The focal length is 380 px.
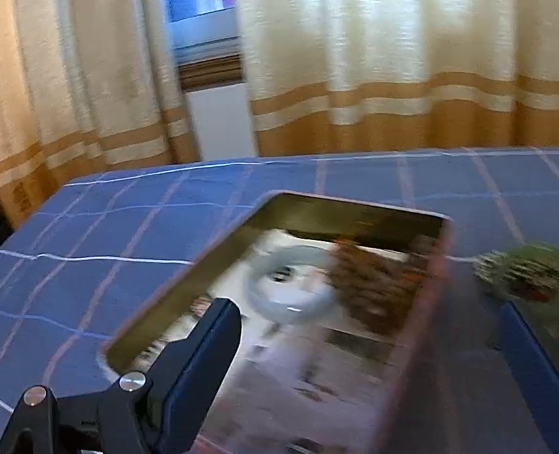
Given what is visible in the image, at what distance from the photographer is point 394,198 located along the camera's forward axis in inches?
14.02

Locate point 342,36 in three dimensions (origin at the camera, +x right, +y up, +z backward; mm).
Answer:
(101, 342, -617)

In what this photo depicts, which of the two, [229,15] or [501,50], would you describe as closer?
[501,50]

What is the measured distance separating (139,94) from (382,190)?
1.926 feet

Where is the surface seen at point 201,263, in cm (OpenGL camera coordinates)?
(-5.4, -2.5, -25.6)

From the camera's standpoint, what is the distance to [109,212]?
1.454 feet

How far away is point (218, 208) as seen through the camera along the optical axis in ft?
1.301

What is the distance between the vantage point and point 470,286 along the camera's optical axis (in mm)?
243

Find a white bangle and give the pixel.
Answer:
(290,288)

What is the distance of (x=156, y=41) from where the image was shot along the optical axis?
739 mm

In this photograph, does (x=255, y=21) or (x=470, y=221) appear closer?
(x=470, y=221)

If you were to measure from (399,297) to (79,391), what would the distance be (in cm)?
22.7

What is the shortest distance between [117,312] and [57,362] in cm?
6.8

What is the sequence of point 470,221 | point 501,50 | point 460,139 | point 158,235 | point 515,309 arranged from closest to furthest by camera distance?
point 515,309, point 470,221, point 158,235, point 501,50, point 460,139

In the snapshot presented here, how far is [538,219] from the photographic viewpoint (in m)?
0.283

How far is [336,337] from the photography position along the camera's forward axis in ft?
0.767

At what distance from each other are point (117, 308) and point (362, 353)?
0.651 feet

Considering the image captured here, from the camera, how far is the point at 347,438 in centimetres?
17.4
